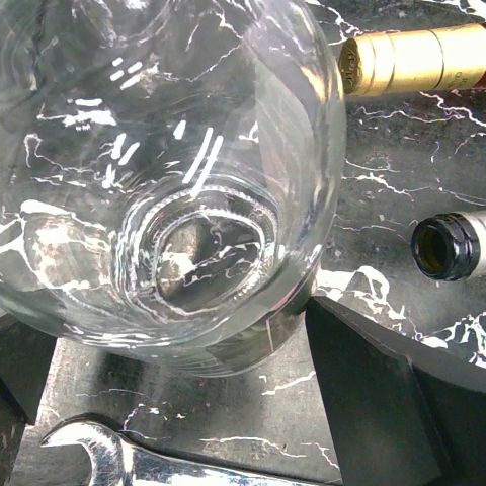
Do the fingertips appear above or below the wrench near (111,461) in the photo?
above
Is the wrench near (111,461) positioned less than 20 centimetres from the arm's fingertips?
yes
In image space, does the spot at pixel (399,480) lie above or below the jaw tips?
below
